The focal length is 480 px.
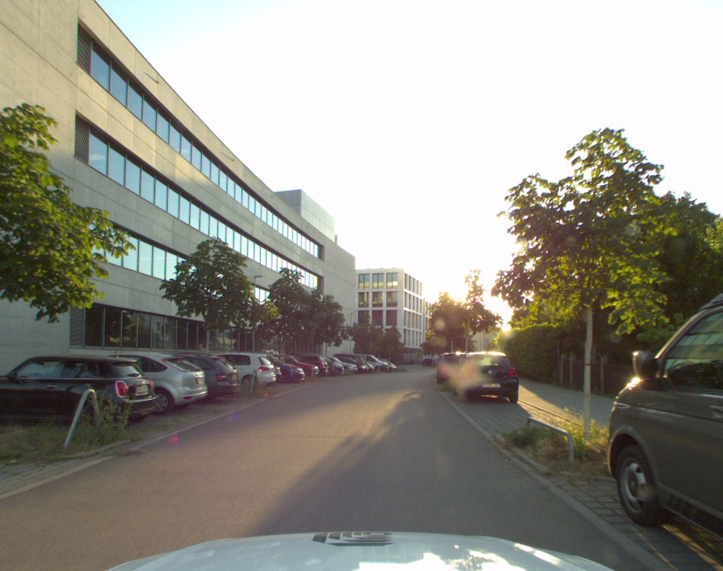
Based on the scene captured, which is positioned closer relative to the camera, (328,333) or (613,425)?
(613,425)

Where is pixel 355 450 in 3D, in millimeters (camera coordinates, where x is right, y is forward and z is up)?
(-107, 7124, -2498)

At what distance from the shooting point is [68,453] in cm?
654

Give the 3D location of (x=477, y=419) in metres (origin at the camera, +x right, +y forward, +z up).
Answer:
(2.45, 10.06, -2.85)

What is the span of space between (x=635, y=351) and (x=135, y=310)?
22.1 meters

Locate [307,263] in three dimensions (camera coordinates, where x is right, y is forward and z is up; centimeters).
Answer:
(-561, 4960, 208)

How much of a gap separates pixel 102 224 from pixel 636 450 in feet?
29.8

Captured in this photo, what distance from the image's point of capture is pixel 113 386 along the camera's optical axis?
8501 millimetres

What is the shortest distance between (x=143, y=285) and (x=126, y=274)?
1351 mm

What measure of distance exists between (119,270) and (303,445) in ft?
54.1

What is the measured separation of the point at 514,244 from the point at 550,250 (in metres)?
1.62

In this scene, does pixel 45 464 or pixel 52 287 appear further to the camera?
pixel 52 287

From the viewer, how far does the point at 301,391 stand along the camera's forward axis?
18.3 m

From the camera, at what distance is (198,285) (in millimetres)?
16598

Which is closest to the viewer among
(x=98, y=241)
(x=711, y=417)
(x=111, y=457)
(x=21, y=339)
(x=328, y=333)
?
(x=711, y=417)

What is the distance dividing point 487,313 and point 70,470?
15.1 meters

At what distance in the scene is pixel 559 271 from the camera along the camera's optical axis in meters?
7.57

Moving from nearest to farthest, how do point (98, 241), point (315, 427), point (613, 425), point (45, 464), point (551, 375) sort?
point (613, 425), point (45, 464), point (98, 241), point (315, 427), point (551, 375)

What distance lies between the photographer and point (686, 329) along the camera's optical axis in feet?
12.2

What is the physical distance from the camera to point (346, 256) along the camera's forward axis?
62.7 metres

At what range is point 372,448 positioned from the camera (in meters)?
7.16

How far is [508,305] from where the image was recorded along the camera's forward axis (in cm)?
795

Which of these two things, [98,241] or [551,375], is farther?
[551,375]
